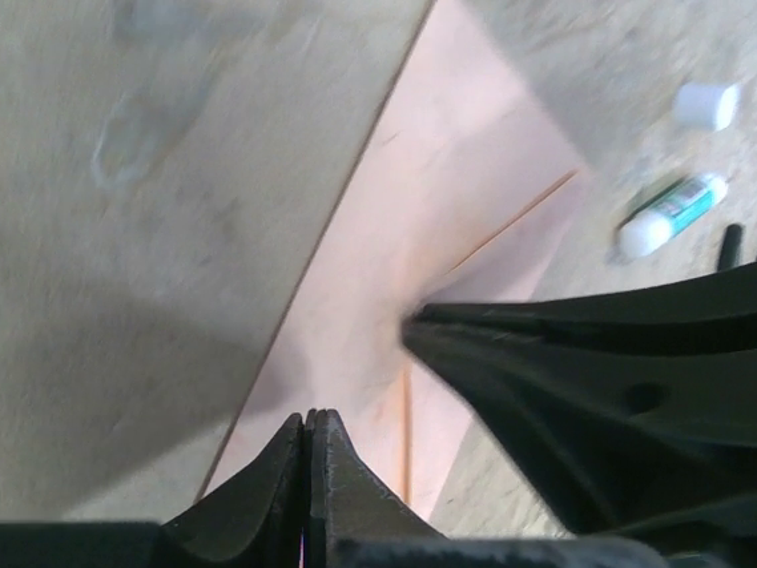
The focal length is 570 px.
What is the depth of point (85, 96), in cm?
10.5
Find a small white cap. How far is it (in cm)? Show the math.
Position in the image: (707, 103)
Edges: (673, 107), (737, 107)
Size in pixels = 737 - 673 = 64 px
Real size ≈ 2.8 cm
Distance = focal length · real size / size in pixels = 570 · 2.8 / 64 = 24.9 cm
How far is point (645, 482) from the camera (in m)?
0.142
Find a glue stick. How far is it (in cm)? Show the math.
Position in the image: (687, 200)
Edges: (657, 196), (683, 229)
Size in pixels = √((683 - 657)² + (229 - 196)²) = 42 px
Real size ≈ 2.0 cm
Distance = focal length · real size / size in pixels = 570 · 2.0 / 42 = 27.1 cm
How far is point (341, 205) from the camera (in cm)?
15.3
